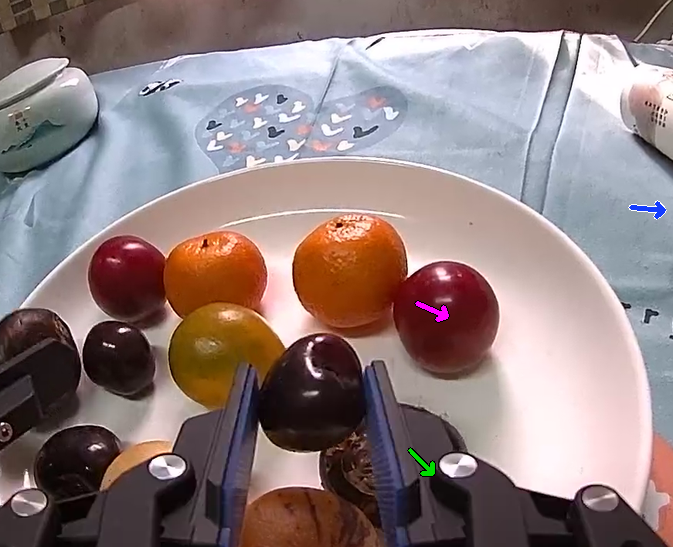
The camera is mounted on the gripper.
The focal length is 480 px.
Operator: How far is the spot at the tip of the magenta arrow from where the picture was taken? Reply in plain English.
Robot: In this image, the depth of the spot at the tip of the magenta arrow is roughly 15.8 cm.
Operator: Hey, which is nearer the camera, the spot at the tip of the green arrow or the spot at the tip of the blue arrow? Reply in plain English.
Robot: Between the spot at the tip of the green arrow and the spot at the tip of the blue arrow, the one that comes first in depth is the spot at the tip of the green arrow.
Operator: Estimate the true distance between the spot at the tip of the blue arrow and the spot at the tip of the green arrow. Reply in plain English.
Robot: In the real scene, the spot at the tip of the blue arrow and the spot at the tip of the green arrow are separated by 23.2 cm, point to point.
